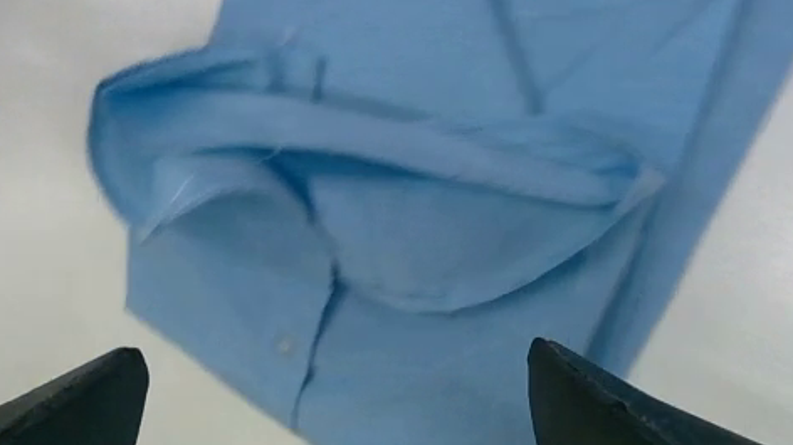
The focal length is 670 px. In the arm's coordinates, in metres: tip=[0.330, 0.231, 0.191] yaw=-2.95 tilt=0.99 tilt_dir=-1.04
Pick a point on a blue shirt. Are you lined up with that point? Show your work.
Blue shirt: at (489, 150)
Where the gripper would land, going straight down: (507, 326)
Error right in the picture: about -0.003 m
Error up in the picture: about 0.073 m
Picture right, in the arm's axes = (cos(yaw), sin(yaw)) = (cos(-2.95), sin(-2.95)) = (-0.982, -0.190)
Picture up, in the arm's axes = (-sin(yaw), cos(yaw)) = (0.190, -0.982)
Move = error right * picture right + error up * picture up = -0.003 * (-0.982, -0.190) + 0.073 * (0.190, -0.982) = (0.017, -0.071) m
Goal = tip + move = (0.330, 0.231) + (0.017, -0.071) = (0.347, 0.160) m
Length of the move = sqrt(0.017^2 + (-0.071)^2) = 0.073 m
Lined up (within 0.02 m)? 0.073 >= 0.02, so no
